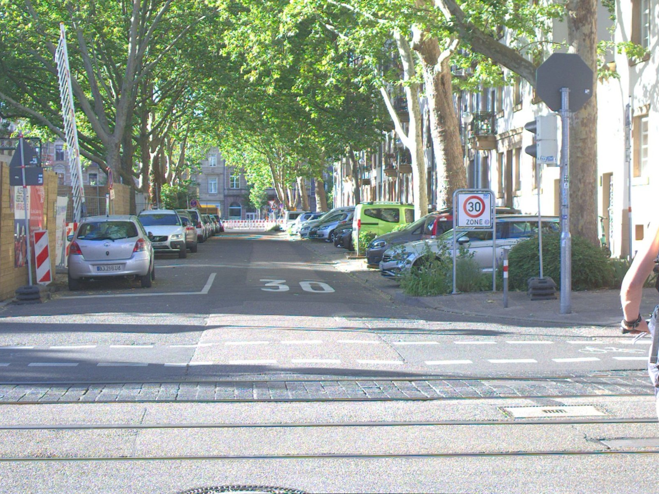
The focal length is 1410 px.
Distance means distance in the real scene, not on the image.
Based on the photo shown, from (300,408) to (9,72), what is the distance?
55743 mm

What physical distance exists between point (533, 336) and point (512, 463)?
934cm

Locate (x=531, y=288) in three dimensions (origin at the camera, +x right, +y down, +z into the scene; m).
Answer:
(3.57, 0.73, 24.93)

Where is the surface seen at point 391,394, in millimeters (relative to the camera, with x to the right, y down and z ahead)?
(548, 1306, 12566)

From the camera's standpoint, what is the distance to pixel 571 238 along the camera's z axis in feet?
82.5

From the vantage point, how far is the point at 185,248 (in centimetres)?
4494

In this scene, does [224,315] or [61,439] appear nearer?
[61,439]

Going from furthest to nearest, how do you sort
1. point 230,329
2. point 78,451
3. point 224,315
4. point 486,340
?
point 224,315 > point 230,329 > point 486,340 > point 78,451

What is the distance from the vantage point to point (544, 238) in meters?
25.6

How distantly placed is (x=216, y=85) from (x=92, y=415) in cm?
6971

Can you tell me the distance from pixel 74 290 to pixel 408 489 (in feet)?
69.5

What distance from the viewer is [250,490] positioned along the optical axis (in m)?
7.83

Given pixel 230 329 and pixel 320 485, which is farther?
pixel 230 329

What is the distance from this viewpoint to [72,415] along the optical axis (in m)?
10.9

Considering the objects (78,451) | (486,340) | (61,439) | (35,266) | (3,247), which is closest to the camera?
(78,451)

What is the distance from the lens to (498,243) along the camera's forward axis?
29.2 m

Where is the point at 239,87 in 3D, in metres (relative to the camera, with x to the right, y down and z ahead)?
(-4.90, -8.59, 76.55)

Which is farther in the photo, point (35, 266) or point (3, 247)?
point (35, 266)

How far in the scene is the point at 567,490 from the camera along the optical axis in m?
7.80

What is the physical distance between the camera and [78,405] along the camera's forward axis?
11835 mm

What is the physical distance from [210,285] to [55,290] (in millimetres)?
4127

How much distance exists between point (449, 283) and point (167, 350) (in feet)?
30.5

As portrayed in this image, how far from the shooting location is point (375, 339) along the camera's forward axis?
17717 millimetres
